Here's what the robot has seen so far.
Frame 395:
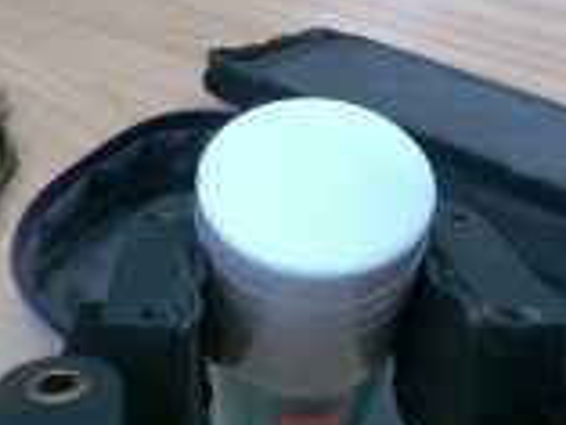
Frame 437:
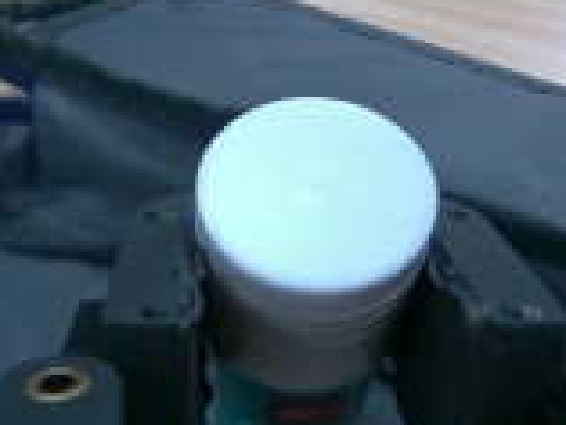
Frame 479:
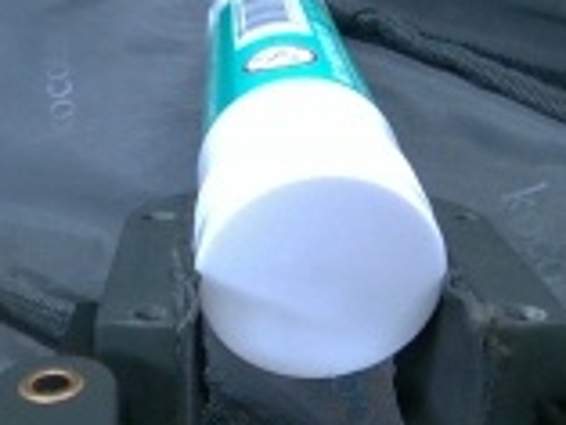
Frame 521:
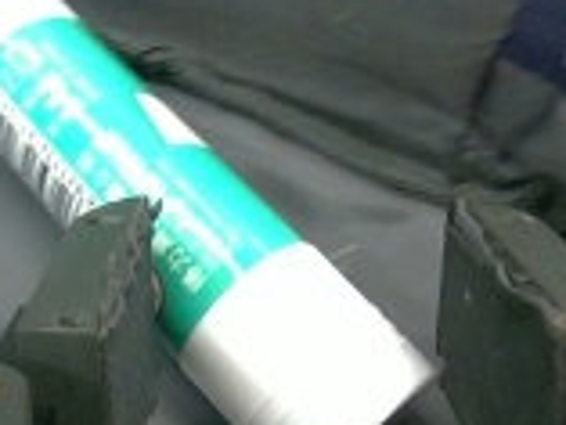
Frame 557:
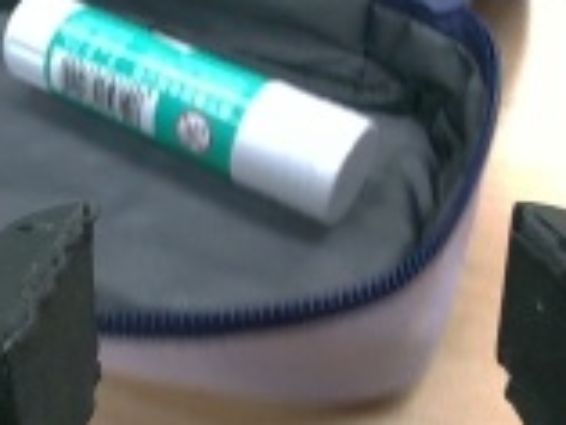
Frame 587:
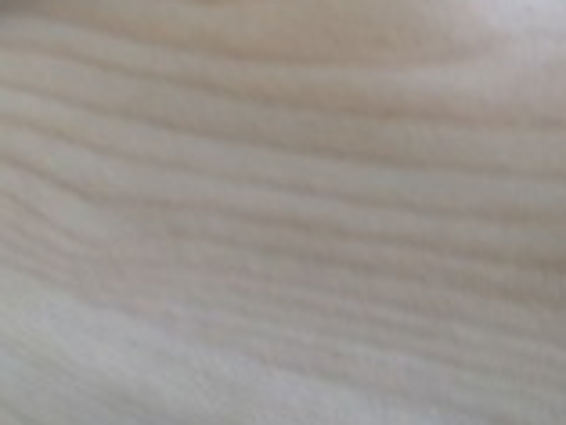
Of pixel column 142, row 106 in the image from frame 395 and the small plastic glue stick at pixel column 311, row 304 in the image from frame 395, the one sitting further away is pixel column 142, row 106 in the image from frame 395.
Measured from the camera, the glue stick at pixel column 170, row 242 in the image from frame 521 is 9 cm away.
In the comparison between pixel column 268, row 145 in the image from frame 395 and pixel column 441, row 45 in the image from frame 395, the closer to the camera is pixel column 268, row 145 in the image from frame 395.
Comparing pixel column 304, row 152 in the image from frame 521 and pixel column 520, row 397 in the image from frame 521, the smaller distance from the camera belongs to pixel column 520, row 397 in the image from frame 521.
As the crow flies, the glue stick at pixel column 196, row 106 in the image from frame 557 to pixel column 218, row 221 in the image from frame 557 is 3 cm.
